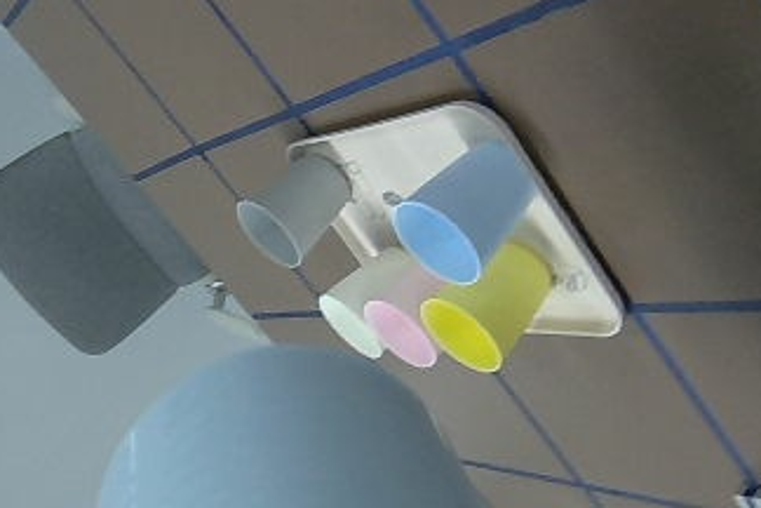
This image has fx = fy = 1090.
<question>Can you tell how far the cup at (463, 215) is from the camera? Write numbers in words.</question>
<answer>Seven hundred forty-three millimetres</answer>
<question>What's the biggest dimension of the cup at (463, 215)? Write numbers in words.</question>
<answer>One hundred two millimetres</answer>
<question>Looking at the cup at (463, 215), how wide is it? Write numbers in words.</question>
<answer>Sixty-four millimetres</answer>
